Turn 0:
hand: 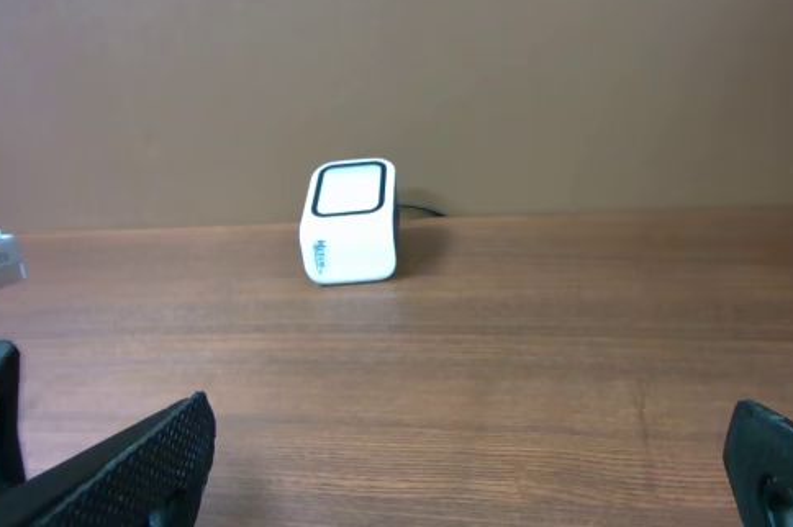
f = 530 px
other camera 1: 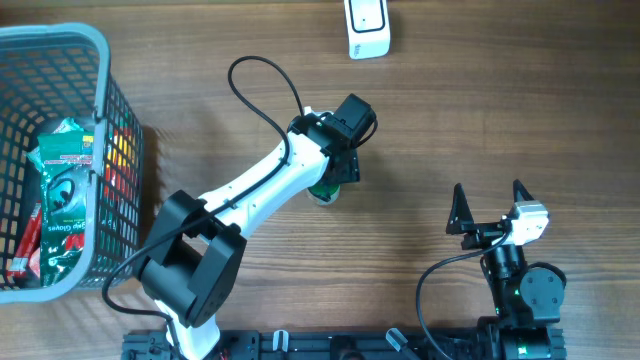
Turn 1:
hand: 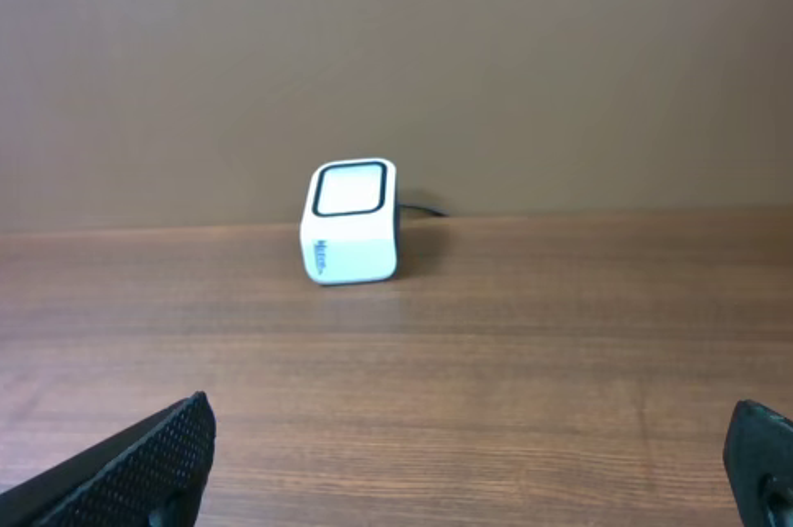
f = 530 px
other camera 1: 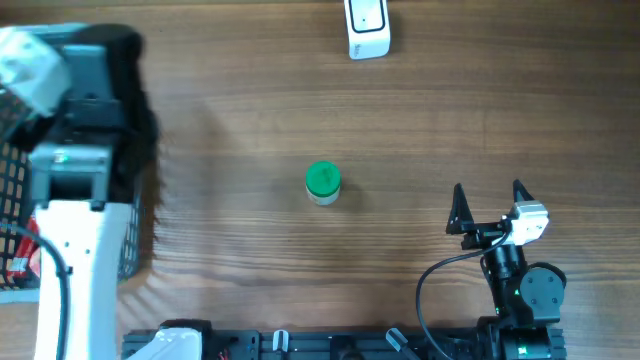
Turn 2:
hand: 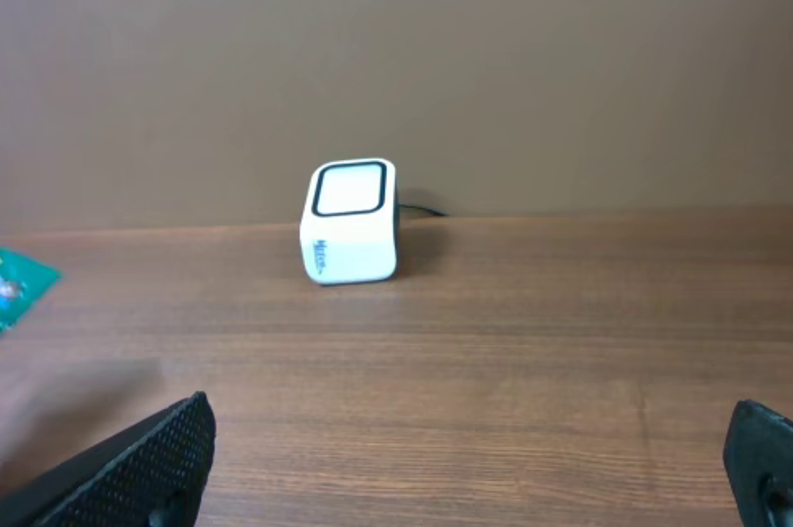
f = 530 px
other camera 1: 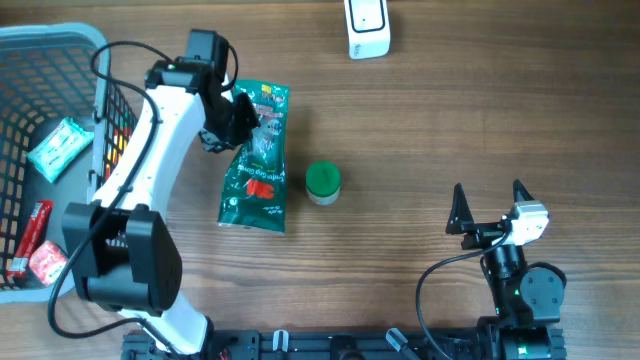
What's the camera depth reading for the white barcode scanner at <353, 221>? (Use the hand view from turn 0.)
About 0.504 m.
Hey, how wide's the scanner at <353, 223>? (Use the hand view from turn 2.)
About 0.094 m.
